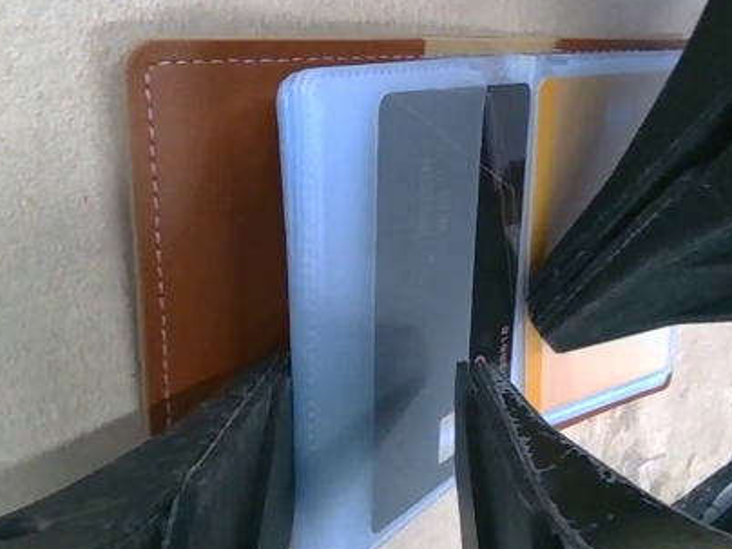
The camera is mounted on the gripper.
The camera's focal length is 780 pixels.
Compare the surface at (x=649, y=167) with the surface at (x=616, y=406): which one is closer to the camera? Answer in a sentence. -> The surface at (x=649, y=167) is closer.
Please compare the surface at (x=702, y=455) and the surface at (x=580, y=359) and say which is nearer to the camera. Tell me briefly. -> the surface at (x=580, y=359)
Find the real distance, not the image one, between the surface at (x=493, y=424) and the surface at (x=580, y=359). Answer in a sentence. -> My estimate is 4.0 in.
